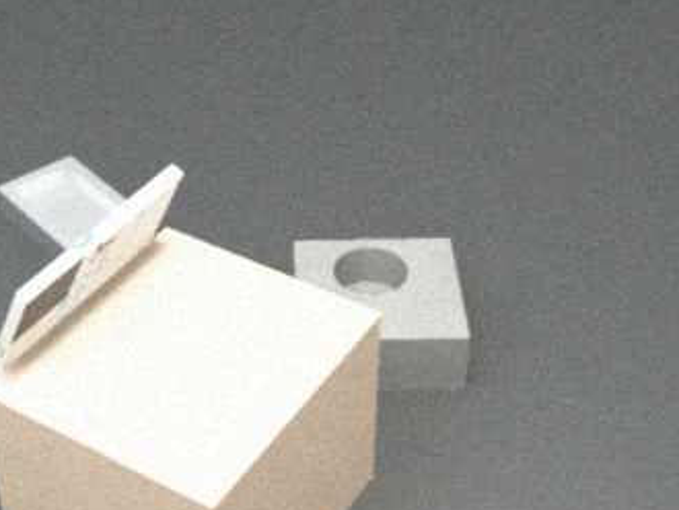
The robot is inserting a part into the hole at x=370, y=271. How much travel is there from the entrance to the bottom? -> 2.1 centimetres.
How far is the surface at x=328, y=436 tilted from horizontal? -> 90 degrees.
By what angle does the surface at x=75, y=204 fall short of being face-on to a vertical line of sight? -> 0 degrees.
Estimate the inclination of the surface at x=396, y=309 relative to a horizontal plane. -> 0 degrees.
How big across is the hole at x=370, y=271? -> 3.5 centimetres.
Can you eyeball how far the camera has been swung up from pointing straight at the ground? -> 51 degrees.
